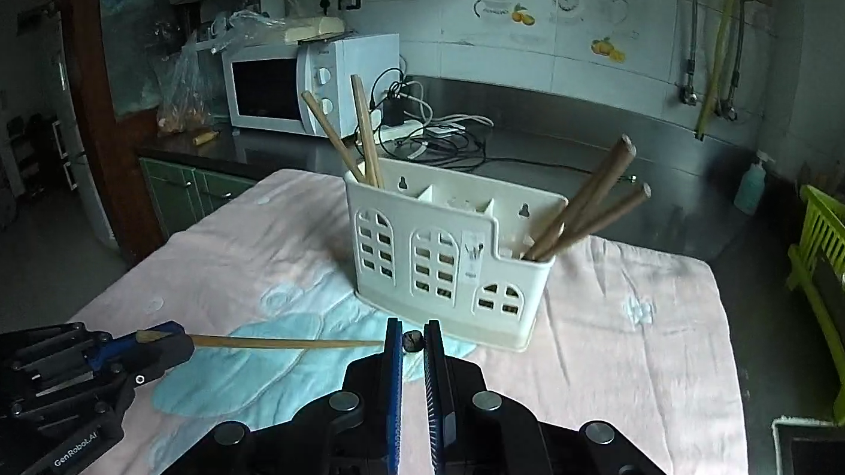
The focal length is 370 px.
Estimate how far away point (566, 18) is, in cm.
78.4
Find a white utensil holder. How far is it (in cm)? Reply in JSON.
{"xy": [440, 240], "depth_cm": 30.2}
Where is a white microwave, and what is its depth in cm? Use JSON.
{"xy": [267, 78], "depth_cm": 85.6}
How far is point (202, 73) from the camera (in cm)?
102.3
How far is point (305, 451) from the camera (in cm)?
6.3
